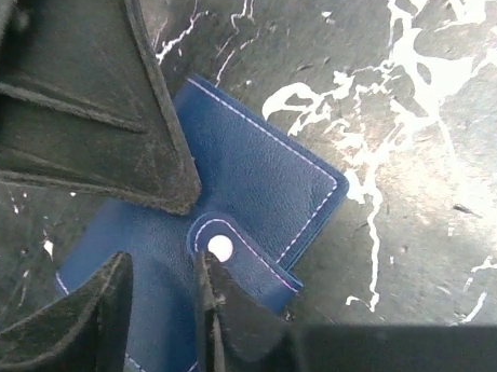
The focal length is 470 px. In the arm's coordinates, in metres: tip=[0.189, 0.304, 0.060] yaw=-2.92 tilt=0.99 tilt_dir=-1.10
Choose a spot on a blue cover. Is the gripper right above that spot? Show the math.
Blue cover: at (274, 191)
Going straight down, the gripper lands at: (188, 258)
Offset right in the image ≈ 0.032 m
Offset up in the image ≈ 0.025 m
Image right, in the arm's axes = (cos(yaw), sin(yaw)) = (cos(-2.92), sin(-2.92)) = (-0.976, -0.220)
Image up, in the arm's axes = (-sin(yaw), cos(yaw)) = (0.220, -0.976)
Move = offset right × image right + offset up × image up = 0.032 × (-0.976, -0.220) + 0.025 × (0.220, -0.976) = (-0.026, -0.031) m
Target = tip + move = (0.189, 0.304) + (-0.026, -0.031) = (0.163, 0.273) m
Length of the move = √((-0.026)² + (-0.031)²) = 0.040 m
Lined up (within 0.02 m)? 0.040 ≥ 0.02, so no
